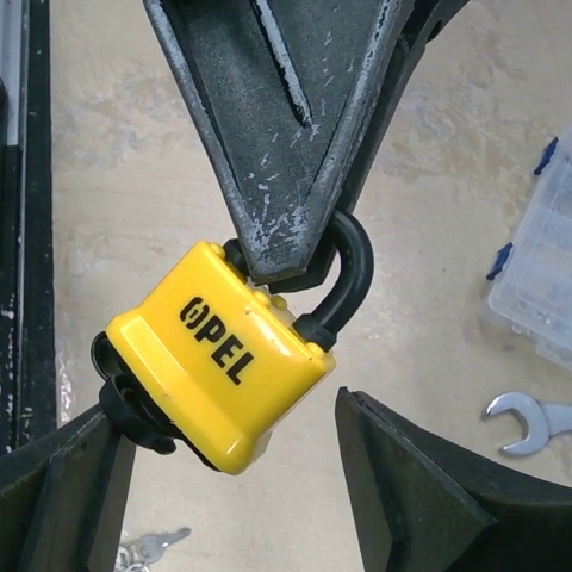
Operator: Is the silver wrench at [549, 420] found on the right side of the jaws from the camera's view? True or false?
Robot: true
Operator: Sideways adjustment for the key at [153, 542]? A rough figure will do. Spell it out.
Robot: left by six centimetres
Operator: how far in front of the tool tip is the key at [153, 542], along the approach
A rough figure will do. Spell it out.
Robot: seven centimetres
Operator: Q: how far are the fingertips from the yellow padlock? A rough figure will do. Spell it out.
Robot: four centimetres
